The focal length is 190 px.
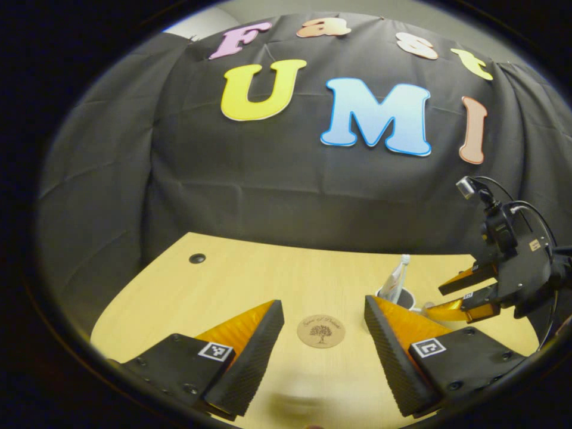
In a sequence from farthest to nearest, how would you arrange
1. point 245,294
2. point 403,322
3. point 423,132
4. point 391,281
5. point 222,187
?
point 222,187, point 423,132, point 245,294, point 391,281, point 403,322

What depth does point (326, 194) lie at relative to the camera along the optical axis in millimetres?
717

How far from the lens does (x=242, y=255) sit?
63.1 cm

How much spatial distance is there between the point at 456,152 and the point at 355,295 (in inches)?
29.11

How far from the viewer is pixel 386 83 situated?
506mm

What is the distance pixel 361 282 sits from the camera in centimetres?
51.5

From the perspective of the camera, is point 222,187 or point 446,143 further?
point 222,187

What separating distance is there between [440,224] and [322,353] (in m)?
0.731

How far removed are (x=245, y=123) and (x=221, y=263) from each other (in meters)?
0.616

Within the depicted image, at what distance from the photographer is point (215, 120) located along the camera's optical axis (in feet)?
2.310

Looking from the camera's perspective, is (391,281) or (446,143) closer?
(391,281)

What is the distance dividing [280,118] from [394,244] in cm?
76.5

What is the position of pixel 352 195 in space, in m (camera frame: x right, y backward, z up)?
(0.253, -0.689, 0.083)

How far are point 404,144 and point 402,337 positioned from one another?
73.0cm

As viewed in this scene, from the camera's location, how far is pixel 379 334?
0.273 ft

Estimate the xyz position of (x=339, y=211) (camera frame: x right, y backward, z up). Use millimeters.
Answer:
(208, -717, 15)

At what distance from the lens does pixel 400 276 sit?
0.926 ft

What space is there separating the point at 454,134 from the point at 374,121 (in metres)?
0.353

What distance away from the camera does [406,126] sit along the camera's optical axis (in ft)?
1.760

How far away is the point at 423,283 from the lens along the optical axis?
1.489 feet

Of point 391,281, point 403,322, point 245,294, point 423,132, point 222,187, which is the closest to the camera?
point 403,322

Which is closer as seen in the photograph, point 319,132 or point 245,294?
point 245,294

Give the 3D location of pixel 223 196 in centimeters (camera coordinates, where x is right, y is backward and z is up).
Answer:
(-28.0, -80.7, 8.7)
